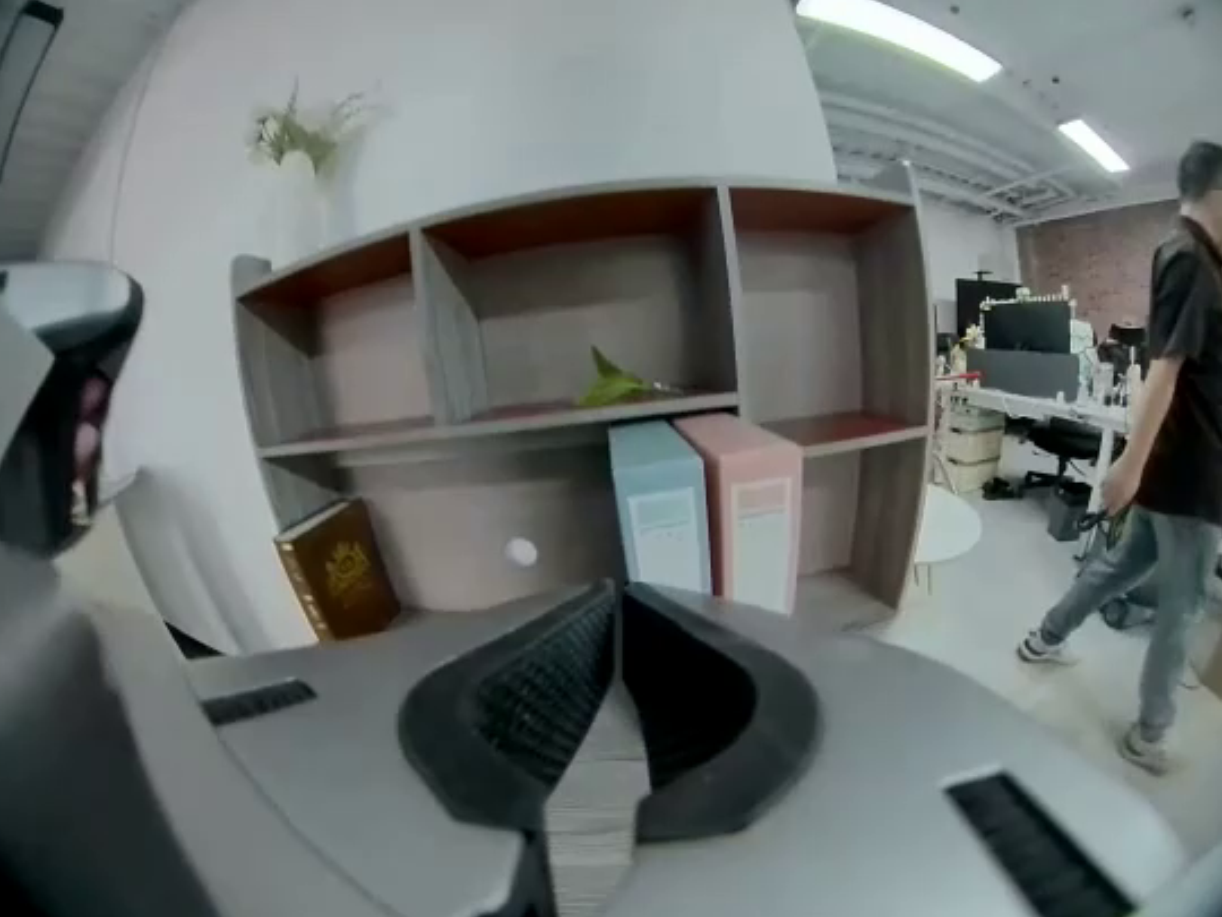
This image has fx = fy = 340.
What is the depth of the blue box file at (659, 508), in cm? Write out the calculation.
True size ≈ 5.3 cm
Edges: (618, 514), (704, 503)
Apparent size = sqrt((704 - 618)^2 + (514 - 503)^2) = 87 px
Distance = focal length * true size / apparent size = 340 * 5.3 / 87 = 20.7 cm
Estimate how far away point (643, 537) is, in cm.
20.4
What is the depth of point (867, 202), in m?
0.296
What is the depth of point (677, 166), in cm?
39.8
